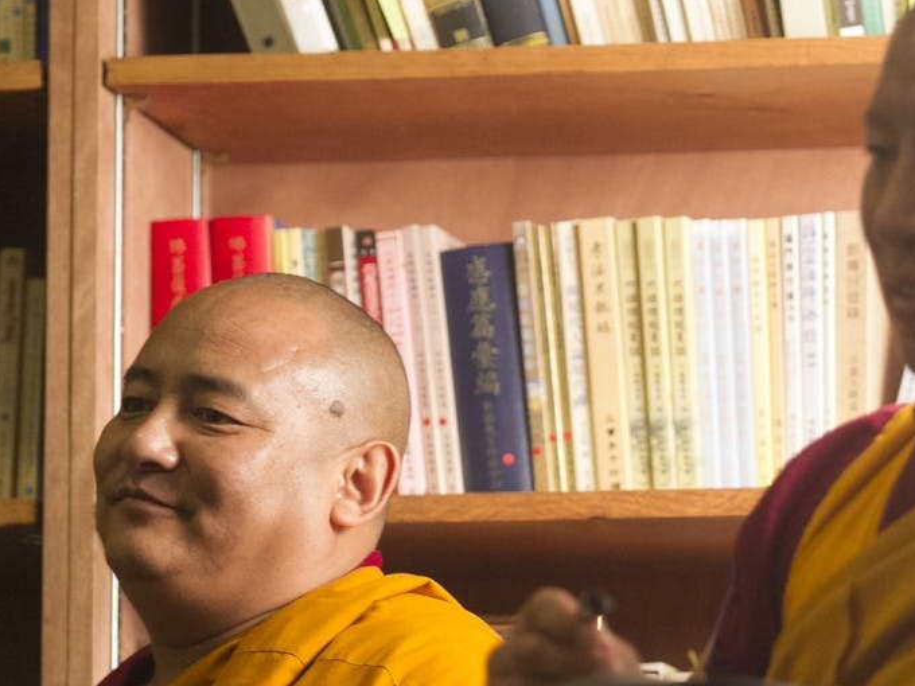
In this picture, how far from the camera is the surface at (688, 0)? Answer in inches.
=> 90 inches
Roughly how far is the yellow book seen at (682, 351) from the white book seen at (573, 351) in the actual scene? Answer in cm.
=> 9 centimeters
